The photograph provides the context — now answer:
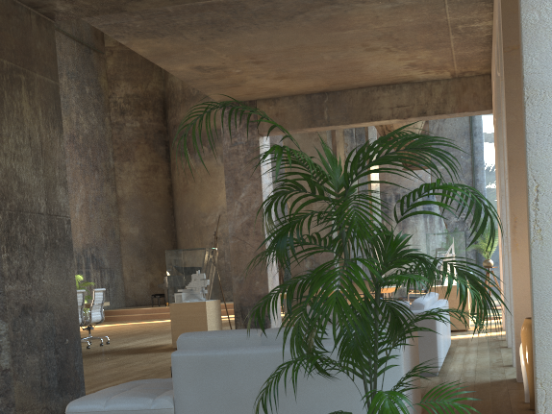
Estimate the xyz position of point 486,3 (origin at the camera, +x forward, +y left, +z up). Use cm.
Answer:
(961, -230, 219)

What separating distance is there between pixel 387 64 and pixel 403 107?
1.35 metres

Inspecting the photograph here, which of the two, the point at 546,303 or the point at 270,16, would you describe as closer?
the point at 546,303

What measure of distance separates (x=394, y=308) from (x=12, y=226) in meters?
3.57

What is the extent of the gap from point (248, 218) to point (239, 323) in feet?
5.59

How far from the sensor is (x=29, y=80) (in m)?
6.94

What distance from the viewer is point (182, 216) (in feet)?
95.5

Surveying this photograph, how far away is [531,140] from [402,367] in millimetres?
1360

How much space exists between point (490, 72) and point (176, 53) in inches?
191

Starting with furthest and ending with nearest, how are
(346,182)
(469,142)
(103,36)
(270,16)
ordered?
(103,36) > (469,142) > (270,16) > (346,182)

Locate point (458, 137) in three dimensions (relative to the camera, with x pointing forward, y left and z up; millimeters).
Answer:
(19447, -4120, 1537)

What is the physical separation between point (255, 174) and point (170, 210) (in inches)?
658

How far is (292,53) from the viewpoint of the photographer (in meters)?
11.2

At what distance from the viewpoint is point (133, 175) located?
2940 cm

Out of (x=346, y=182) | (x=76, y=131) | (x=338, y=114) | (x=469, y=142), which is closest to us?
(x=346, y=182)

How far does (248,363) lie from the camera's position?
187 inches

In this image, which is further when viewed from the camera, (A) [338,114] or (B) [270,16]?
(A) [338,114]

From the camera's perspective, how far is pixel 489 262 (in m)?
13.5

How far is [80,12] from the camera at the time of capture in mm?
7252

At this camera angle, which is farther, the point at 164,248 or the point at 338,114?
the point at 164,248

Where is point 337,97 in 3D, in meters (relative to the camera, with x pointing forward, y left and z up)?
(13.57, -0.96, 1.67)

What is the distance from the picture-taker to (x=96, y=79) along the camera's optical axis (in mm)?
28640

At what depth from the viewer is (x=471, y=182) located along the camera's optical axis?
19.3 m
